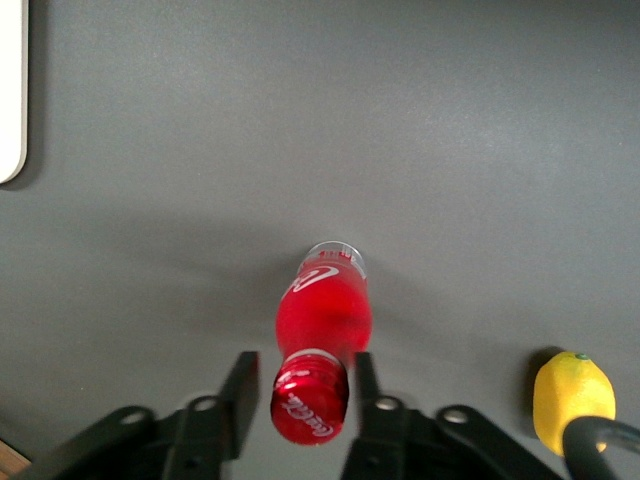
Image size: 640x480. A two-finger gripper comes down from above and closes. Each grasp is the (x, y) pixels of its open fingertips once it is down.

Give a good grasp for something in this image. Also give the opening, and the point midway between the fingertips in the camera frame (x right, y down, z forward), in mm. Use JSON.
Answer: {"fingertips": [[531, 400], [616, 402]], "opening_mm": 64, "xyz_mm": [193, 125, 296]}

